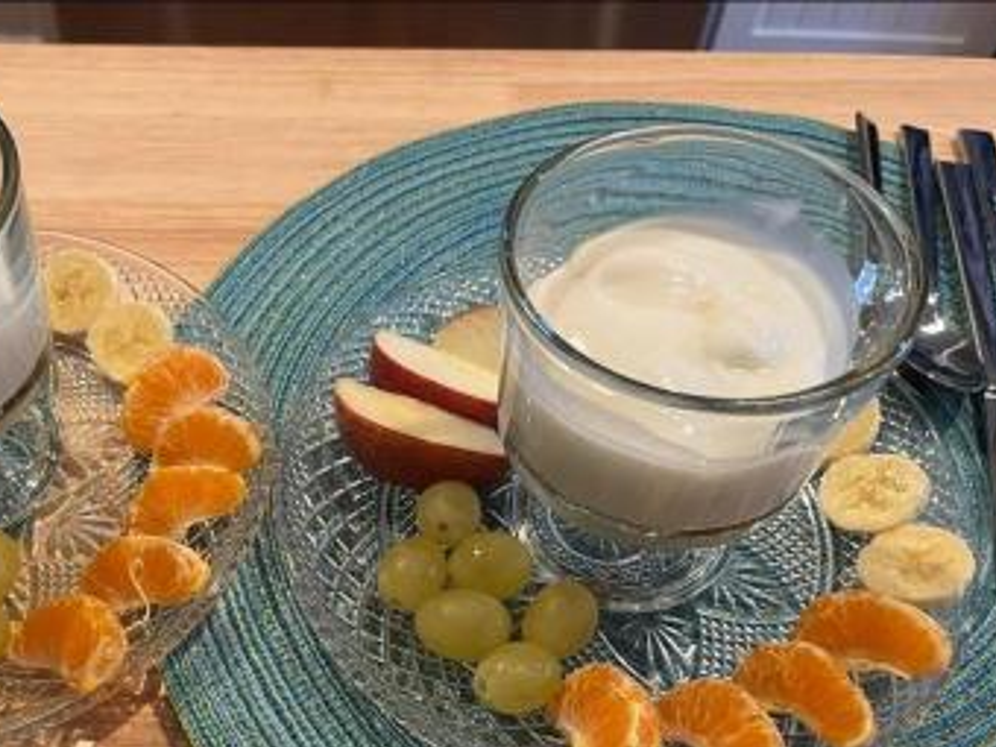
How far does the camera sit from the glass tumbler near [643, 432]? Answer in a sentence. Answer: The camera is 21.1 inches from the glass tumbler near [643, 432].
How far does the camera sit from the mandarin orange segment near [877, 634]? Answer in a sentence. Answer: The camera is 21.7 inches from the mandarin orange segment near [877, 634].
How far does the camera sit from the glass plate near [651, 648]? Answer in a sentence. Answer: The camera is 22.8 inches from the glass plate near [651, 648].
